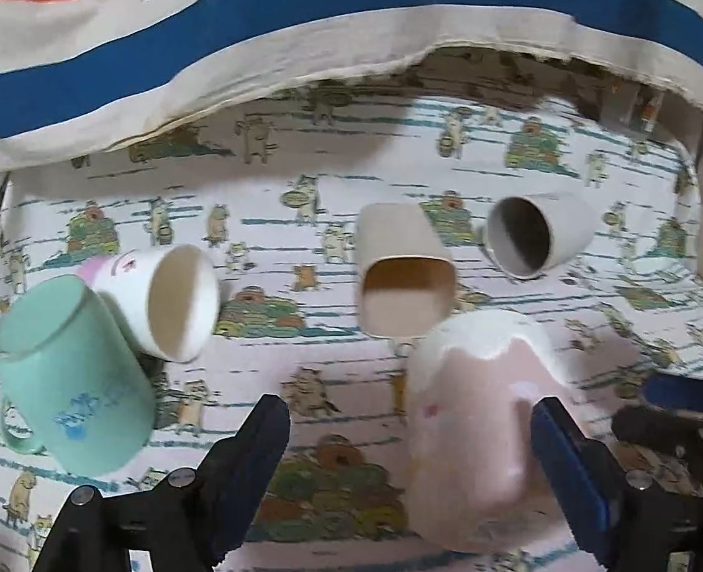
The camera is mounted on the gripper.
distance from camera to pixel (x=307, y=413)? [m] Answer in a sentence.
The z-distance from the camera to pixel (x=307, y=413) is 0.219 m.

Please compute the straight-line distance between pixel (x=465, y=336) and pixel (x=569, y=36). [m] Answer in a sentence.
The estimated distance from pixel (x=569, y=36) to pixel (x=465, y=336) is 0.298 m.

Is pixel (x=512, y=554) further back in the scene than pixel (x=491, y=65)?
no

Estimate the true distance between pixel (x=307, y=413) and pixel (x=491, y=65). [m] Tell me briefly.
Straight-line distance, pixel (x=307, y=413) to pixel (x=491, y=65): 0.501 m.

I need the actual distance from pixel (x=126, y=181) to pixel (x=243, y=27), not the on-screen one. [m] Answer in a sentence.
The estimated distance from pixel (x=243, y=27) to pixel (x=126, y=181) is 0.212 m.

